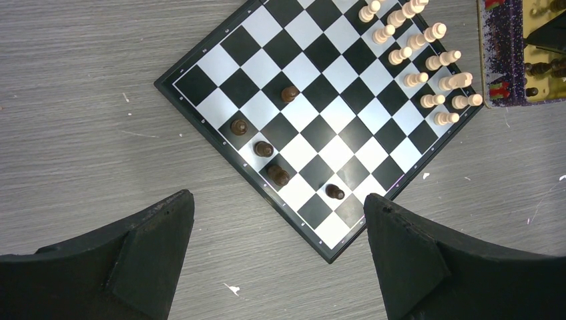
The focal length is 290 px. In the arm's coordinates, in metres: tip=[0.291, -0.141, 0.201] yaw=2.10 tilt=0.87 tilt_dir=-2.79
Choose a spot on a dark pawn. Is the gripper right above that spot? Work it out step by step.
Dark pawn: pixel (277, 173)
Where the gripper would land: (248, 175)
Error right in the image: about 0.027 m
Error up in the image: about 0.003 m
Image right, in the arm's axes = (cos(yaw), sin(yaw)) = (cos(2.10), sin(2.10)) = (-0.505, 0.863)
Image up, in the arm's axes = (-sin(yaw), cos(yaw)) = (-0.863, -0.505)
Move = error right * image right + error up * image up = 0.027 * (-0.505, 0.863) + 0.003 * (-0.863, -0.505) = (-0.016, 0.022) m
New position = tip + move = (0.291, -0.141) + (-0.016, 0.022) = (0.275, -0.119) m
Length of the move = sqrt((-0.016)^2 + 0.022^2) = 0.027 m
Lined up (within 0.02 m)? 0.027 >= 0.02, so no
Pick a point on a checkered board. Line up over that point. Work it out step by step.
Checkered board: pixel (354, 136)
Where the gripper would land: (248, 175)
Error right in the image: about 0.122 m
Error up in the image: about 0.043 m
Image right, in the arm's axes = (cos(yaw), sin(yaw)) = (cos(2.10), sin(2.10)) = (-0.505, 0.863)
Image up, in the arm's axes = (-sin(yaw), cos(yaw)) = (-0.863, -0.505)
Move = error right * image right + error up * image up = 0.122 * (-0.505, 0.863) + 0.043 * (-0.863, -0.505) = (-0.099, 0.084) m
New position = tip + move = (0.291, -0.141) + (-0.099, 0.084) = (0.192, -0.057) m
Length of the move = sqrt((-0.099)^2 + 0.084^2) = 0.130 m
Already lined up (within 0.02 m)? 0.130 >= 0.02, so no
